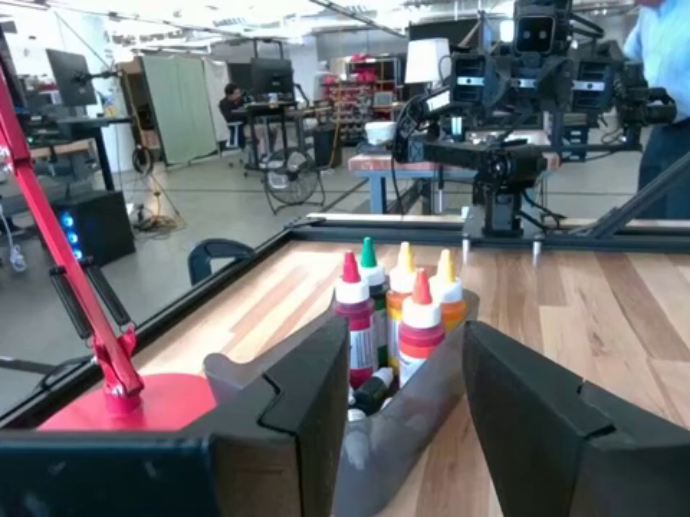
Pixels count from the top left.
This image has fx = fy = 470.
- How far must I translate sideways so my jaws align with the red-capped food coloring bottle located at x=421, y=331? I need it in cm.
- Approximately 2.5 centimetres right.
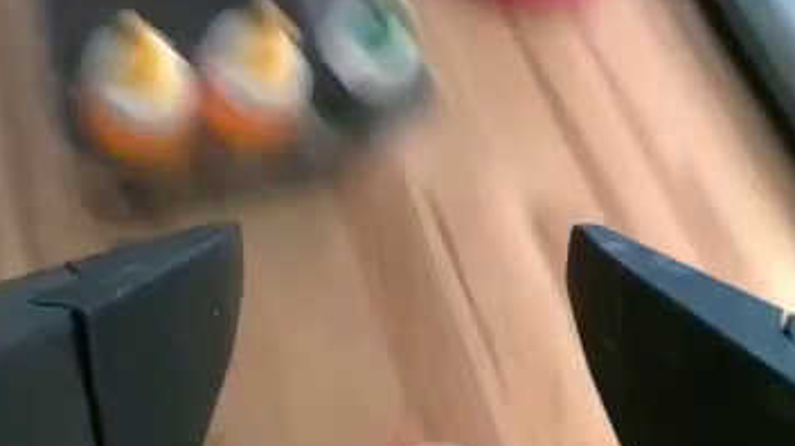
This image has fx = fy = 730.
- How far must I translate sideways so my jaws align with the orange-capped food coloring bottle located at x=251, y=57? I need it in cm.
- Approximately 4.2 centimetres left.
